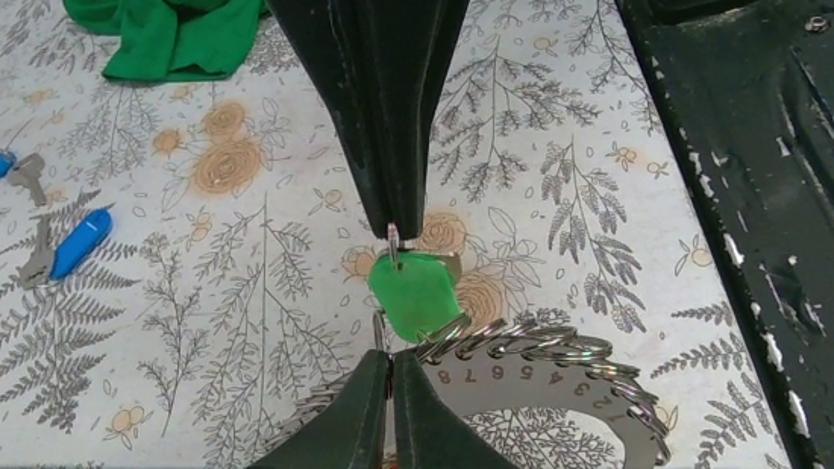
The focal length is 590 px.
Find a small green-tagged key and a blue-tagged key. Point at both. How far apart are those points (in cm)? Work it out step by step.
Small green-tagged key: pixel (414, 292), depth: about 16.0 cm
Blue-tagged key: pixel (93, 228), depth: about 33.7 cm
Gap across the image: about 18.4 cm
Depth gap = 33.7 - 16.0 = 17.7 cm
Total distance = sqrt(gap across the image^2 + depth gap^2) = sqrt(18.4^2 + 17.7^2) = 25.5 cm
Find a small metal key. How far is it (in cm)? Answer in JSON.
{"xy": [26, 173], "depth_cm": 38.7}
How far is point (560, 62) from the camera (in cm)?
32.2
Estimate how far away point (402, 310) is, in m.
0.165
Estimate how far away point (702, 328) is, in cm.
23.0
